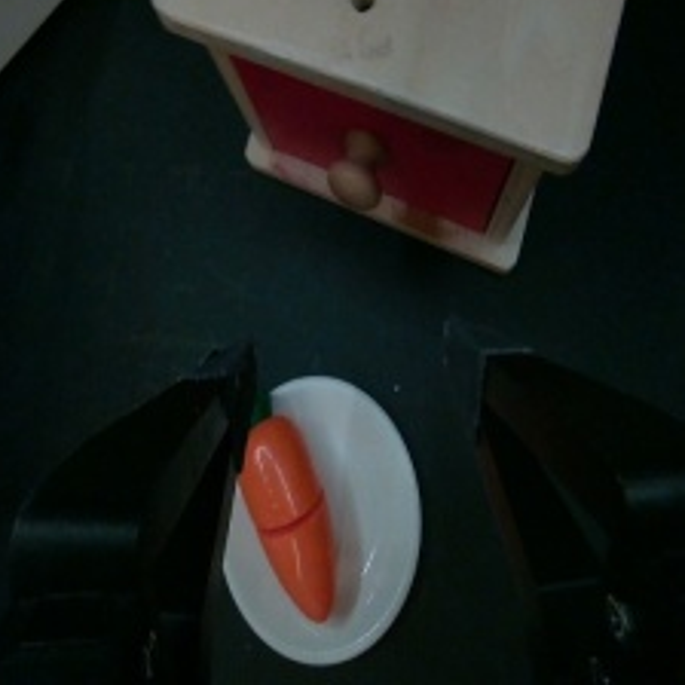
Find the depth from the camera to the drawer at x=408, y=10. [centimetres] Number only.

15.6

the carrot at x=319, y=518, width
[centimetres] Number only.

3.1

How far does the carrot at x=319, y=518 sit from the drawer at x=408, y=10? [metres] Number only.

0.164

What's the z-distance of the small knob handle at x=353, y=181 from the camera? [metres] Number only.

0.201

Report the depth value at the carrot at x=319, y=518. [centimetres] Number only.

22.2

